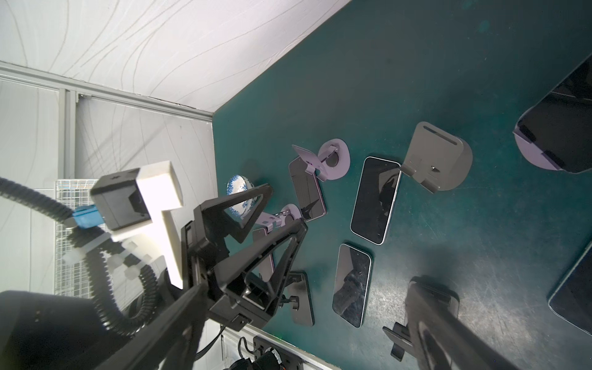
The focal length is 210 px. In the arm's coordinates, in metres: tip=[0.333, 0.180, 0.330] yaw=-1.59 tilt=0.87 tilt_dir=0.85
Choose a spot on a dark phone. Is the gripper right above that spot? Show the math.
Dark phone: pixel (311, 204)
Going straight down, the gripper lands at: (440, 223)
Gap right in the picture ~ -0.262 m
Gap up in the picture ~ 0.016 m
Picture right, in the arm's axes = (cos(yaw), sin(yaw)) = (cos(-1.59), sin(-1.59)) = (-0.019, -1.000)
Picture up, in the arm's axes = (-sin(yaw), cos(yaw)) = (1.000, -0.019)
Move = gap right * picture right + gap up * picture up = -0.262 * (-0.019, -1.000) + 0.016 * (1.000, -0.019) = (0.021, 0.262) m
New position = tip + move = (0.333, 0.180) + (0.021, 0.262) = (0.354, 0.442) m
Length of the move = sqrt(0.021**2 + 0.262**2) = 0.263 m
Lined up (within 0.02 m)? 0.263 >= 0.02, so no
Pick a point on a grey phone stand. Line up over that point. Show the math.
Grey phone stand: pixel (438, 158)
Going straight down, the gripper lands at: (440, 223)
Gap right in the picture ~ 0.013 m
Gap up in the picture ~ 0.086 m
Picture right, in the arm's axes = (cos(yaw), sin(yaw)) = (cos(-1.59), sin(-1.59)) = (-0.019, -1.000)
Picture up, in the arm's axes = (-sin(yaw), cos(yaw)) = (1.000, -0.019)
Move = gap right * picture right + gap up * picture up = 0.013 * (-0.019, -1.000) + 0.086 * (1.000, -0.019) = (0.086, -0.015) m
New position = tip + move = (0.333, 0.180) + (0.086, -0.015) = (0.419, 0.165) m
Length of the move = sqrt(0.086**2 + (-0.015)**2) = 0.087 m
Lined up already (within 0.02 m)? 0.087 >= 0.02, so no
